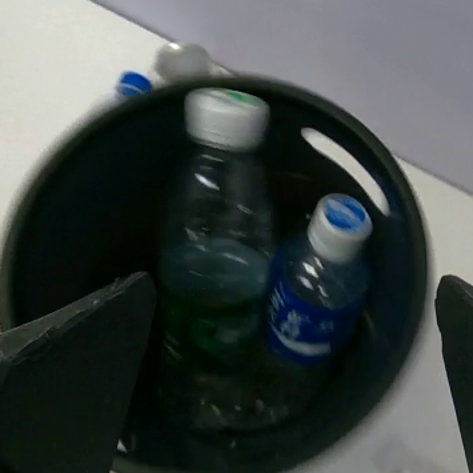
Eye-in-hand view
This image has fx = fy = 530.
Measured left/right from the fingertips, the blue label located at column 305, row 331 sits 0.001 m to the right.
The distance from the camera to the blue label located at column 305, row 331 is 0.309 m.
